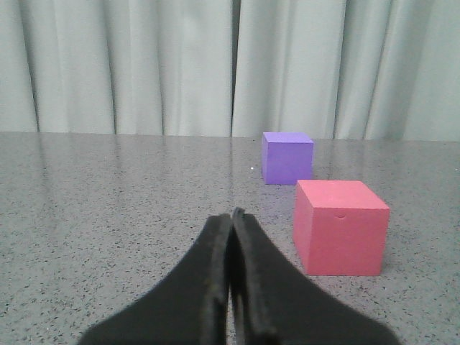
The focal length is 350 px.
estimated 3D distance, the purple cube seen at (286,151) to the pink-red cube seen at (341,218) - 198 millimeters
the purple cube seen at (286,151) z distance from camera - 464 millimeters
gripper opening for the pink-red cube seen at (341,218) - 80 millimeters
